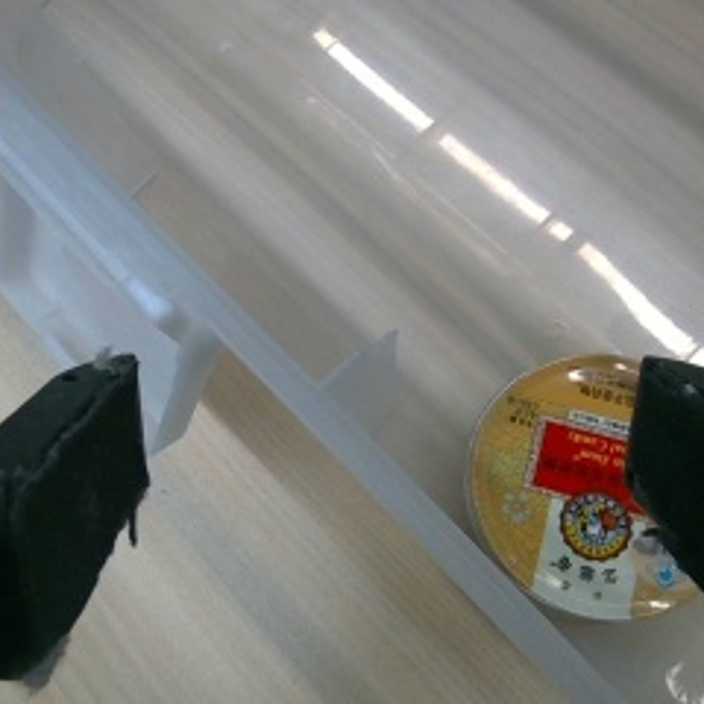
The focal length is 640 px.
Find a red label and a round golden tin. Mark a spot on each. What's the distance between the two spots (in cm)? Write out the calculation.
Red label: at (579, 456), depth ~ 16.8 cm
Round golden tin: at (567, 532), depth ~ 16.3 cm
Offset in the image plane ~ 1.9 cm
Depth offset = 16.8 - 16.3 = 0.5 cm
Distance = sqrt(offset in the image plane**2 + depth offset**2) = sqrt(1.9**2 + 0.5**2) = 2.0 cm
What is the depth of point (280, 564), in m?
0.197
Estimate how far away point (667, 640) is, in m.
0.182
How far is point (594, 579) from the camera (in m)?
0.160
